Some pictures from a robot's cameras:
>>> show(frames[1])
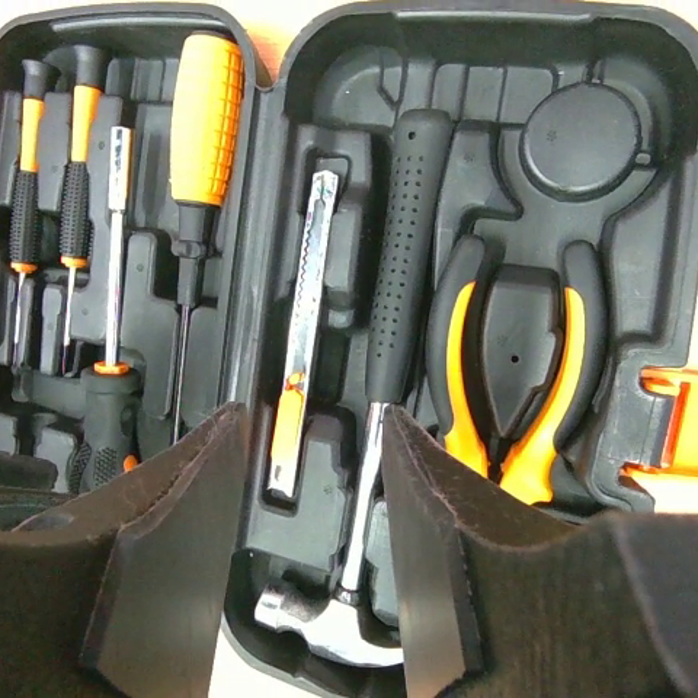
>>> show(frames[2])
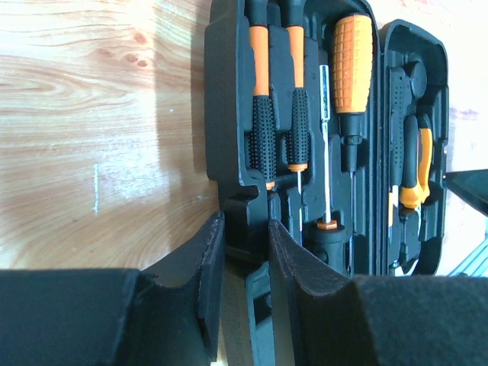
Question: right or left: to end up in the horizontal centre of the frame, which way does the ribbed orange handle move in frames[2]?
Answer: Left.

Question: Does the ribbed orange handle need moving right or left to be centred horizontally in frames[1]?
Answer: Right.

